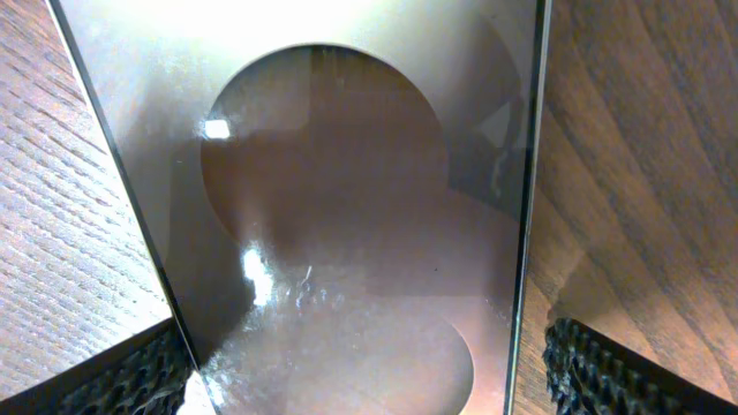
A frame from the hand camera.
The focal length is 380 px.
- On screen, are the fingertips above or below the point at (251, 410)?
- above
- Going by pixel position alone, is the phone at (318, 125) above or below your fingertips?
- above
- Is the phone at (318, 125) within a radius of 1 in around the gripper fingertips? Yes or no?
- no
